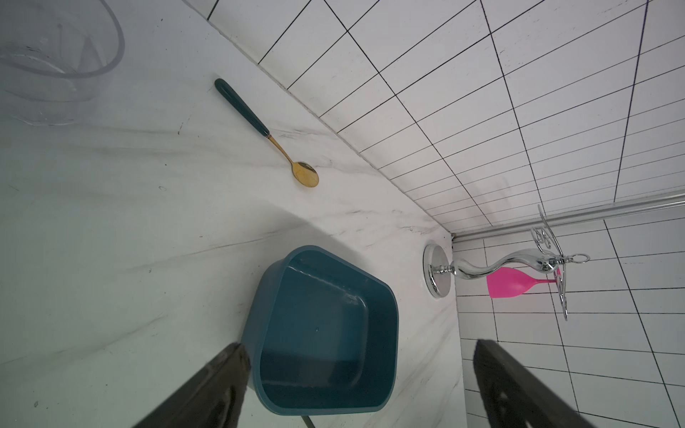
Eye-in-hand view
The depth of the surface at [517, 301] is 0.771 m.
Along the optical axis, the surface at [343, 114] is offset behind the surface at [116, 246] by 0.266 m.
In camera coordinates, the surface at [432, 383] has a depth of 0.596 m.
The segment joining the surface at [517, 301] and the surface at [343, 114] has a length of 0.763 m.
Checking the surface at [335, 77] against the surface at [426, 30], the one with less depth is the surface at [426, 30].
From the look of it, the surface at [373, 96] is 0.445 m from the camera.
Measured in 3D, the distance from the surface at [426, 30] to the surface at [432, 383] is 0.694 m.
